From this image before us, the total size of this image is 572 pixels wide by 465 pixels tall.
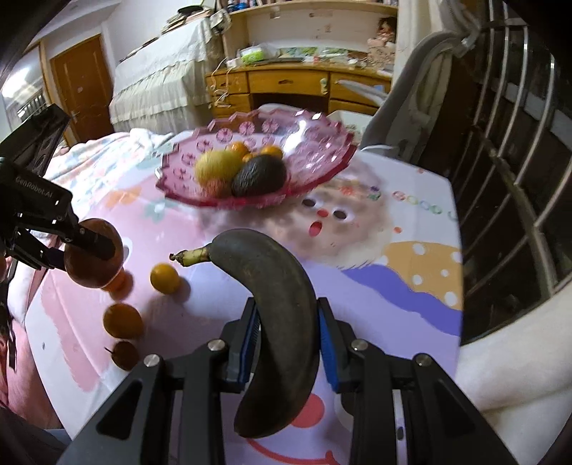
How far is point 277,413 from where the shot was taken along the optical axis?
0.249 feet

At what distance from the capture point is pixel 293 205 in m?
0.279

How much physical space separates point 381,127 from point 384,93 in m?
0.489

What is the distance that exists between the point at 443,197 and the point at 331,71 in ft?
3.054

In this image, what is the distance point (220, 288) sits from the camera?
214 millimetres

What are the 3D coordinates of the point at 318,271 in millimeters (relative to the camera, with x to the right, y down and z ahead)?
(32, 25, 219)

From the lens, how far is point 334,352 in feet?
0.235

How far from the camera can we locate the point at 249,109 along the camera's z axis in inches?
45.72

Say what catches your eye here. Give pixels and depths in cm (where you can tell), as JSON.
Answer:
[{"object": "pink glass fruit bowl", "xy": [322, 157]}, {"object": "small yellow-orange fruit", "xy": [164, 278], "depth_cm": 19.6}, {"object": "avocado", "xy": [259, 175], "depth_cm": 24.4}, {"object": "dark red fruit", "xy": [125, 354], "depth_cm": 14.9}, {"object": "yellow fruit", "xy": [216, 166], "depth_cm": 24.2}]

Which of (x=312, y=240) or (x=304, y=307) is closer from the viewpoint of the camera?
(x=304, y=307)

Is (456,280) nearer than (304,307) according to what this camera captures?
No

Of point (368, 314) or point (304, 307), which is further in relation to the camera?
point (368, 314)

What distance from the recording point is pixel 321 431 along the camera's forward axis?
12.7 centimetres

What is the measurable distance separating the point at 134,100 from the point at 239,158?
201.2cm

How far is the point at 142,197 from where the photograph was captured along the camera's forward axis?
328 mm

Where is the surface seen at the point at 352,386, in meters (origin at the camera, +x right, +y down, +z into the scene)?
(0.022, 0.047, 0.061)

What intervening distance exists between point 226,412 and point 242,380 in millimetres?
127

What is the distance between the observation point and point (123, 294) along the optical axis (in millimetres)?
212
